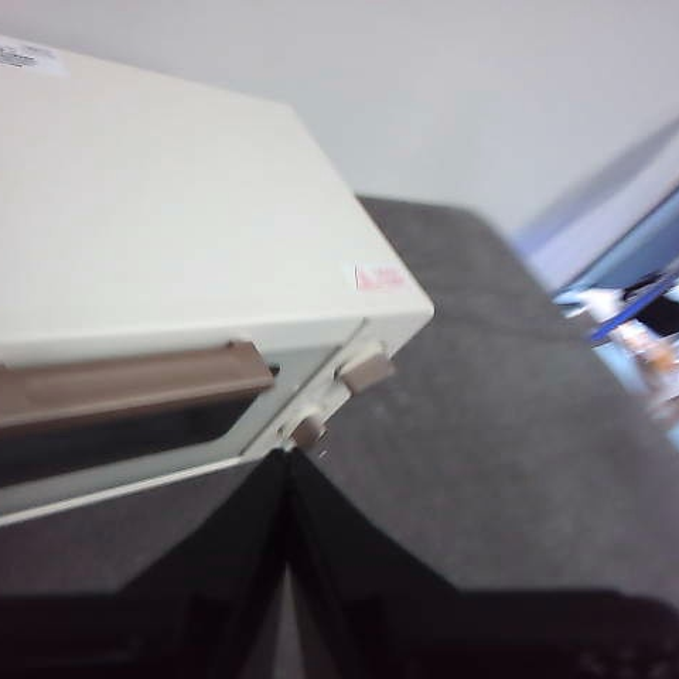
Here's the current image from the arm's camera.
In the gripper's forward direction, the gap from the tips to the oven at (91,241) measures 18.0 centimetres.
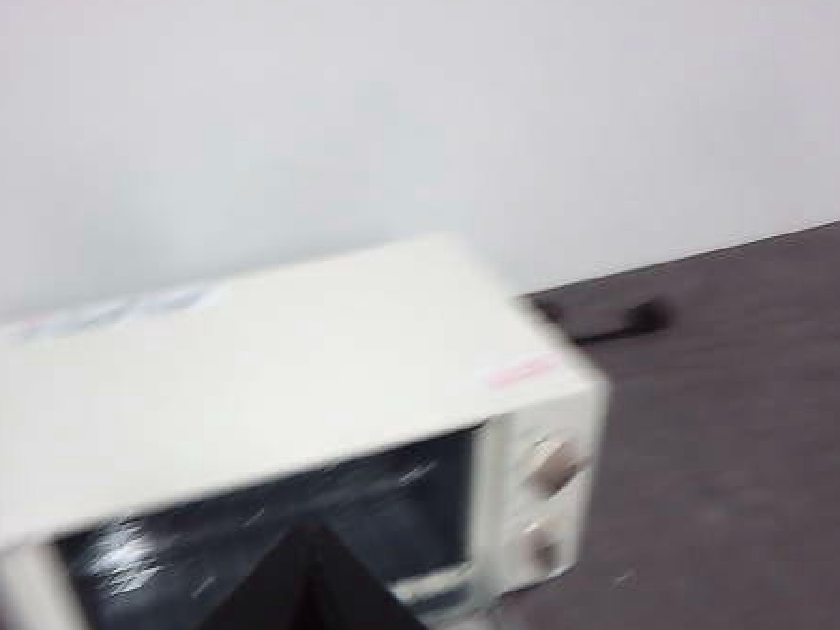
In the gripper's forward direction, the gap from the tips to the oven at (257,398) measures 37.1 centimetres.
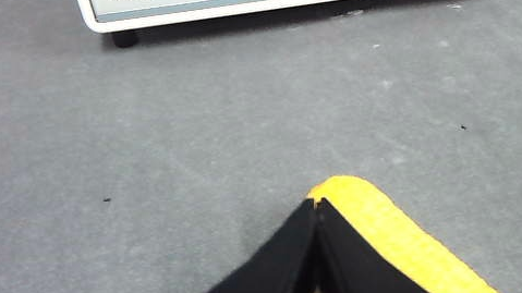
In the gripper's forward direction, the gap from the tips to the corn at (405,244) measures 5.0 centimetres.
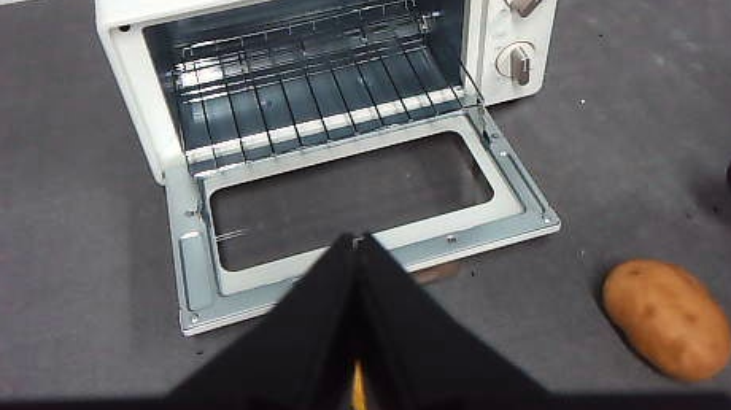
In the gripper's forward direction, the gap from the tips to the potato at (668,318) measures 29.6 centimetres.
